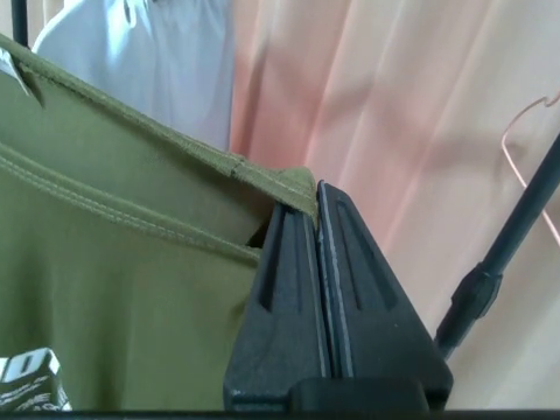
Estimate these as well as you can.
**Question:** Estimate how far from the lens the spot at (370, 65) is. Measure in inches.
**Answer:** 19 in

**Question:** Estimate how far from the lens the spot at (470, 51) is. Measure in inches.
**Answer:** 17 in

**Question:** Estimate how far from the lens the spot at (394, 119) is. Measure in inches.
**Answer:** 19 in

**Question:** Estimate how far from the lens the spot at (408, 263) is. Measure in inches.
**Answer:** 22 in

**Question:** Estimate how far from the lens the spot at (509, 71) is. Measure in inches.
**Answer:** 17 in

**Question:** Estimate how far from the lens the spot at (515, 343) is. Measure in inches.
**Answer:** 22 in

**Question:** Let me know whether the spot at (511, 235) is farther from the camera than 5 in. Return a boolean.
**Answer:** true

